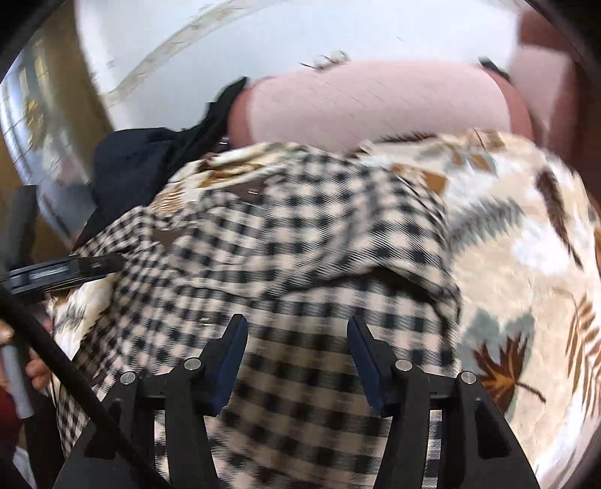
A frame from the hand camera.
(1) How much distance separates the camera from the point at (491, 267)? [millimeters]
Solution: 174
(2) does the point at (469, 190) sit closer to the lens than the point at (163, 381) does
(yes/no)
Solution: No
(3) How far away does the point at (114, 222) sit from the point where this was shot? [millimeters]
Solution: 341
(4) Could you check which is nearer to the camera, the point at (154, 390) or the point at (109, 313)?
Solution: point at (154, 390)
(5) I want to know how far the point at (164, 213) is from the camera. [millimeters]
Solution: 431
(6) How far would I have to move to get from the point at (114, 222) to the point at (491, 267) in a straight line? [millimeters]
Solution: 583
